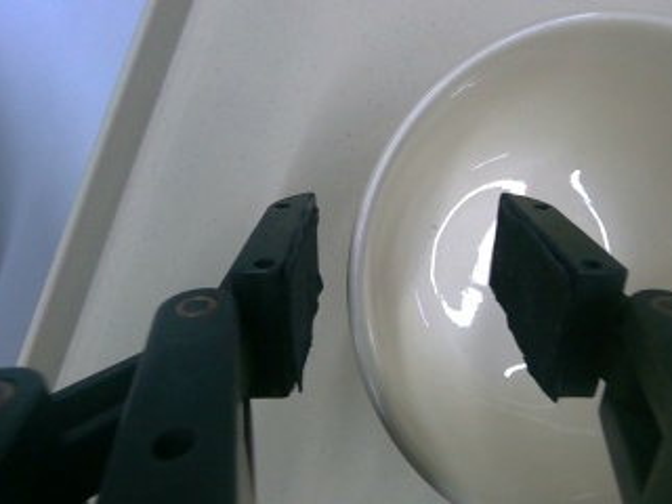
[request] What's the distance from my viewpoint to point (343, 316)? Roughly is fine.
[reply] 16 centimeters
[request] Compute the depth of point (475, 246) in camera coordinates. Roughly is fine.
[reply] 15 centimeters
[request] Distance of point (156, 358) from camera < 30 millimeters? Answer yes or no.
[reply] No
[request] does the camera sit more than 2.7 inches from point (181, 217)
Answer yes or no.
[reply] Yes
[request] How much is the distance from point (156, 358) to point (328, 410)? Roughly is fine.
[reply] 11 centimeters
